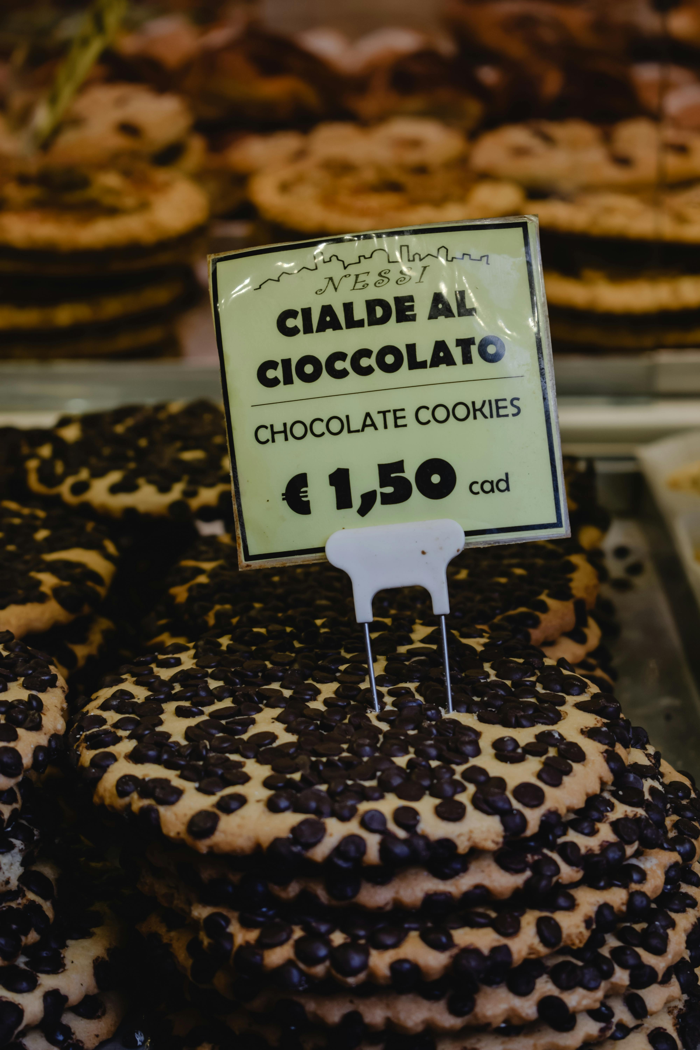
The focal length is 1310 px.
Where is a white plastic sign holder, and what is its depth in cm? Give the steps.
Pixel: (397, 570)
Opposite edges: (392, 526), (449, 711)
Size in pixels = √((449 - 392)² + (711 - 526)²) = 194 px
Actual size ≈ 4.7 cm
Distance from the camera = focal length × actual size / size in pixels = 1310 × 4.7 / 194 = 31.7 cm
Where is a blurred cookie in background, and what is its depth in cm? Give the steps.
Pixel: (377, 179)
Opposite edges: (249, 188), (511, 182)
Size in pixels = √((511 - 249)² + (188 - 182)²) = 262 px
Actual size ≈ 12.8 cm
Distance from the camera = focal length × actual size / size in pixels = 1310 × 12.8 / 262 = 64.0 cm
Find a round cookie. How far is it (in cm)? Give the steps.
Pixel: (335, 737)
Opposite edges: (79, 750), (629, 745)
Size in pixels = √((629 - 79)² + (750 - 745)²) = 550 px
Actual size ≈ 12.6 cm
Distance from the camera = focal length × actual size / size in pixels = 1310 × 12.6 / 550 = 30.0 cm
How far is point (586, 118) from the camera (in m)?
0.61
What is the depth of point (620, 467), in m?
0.54
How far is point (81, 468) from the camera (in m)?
0.49
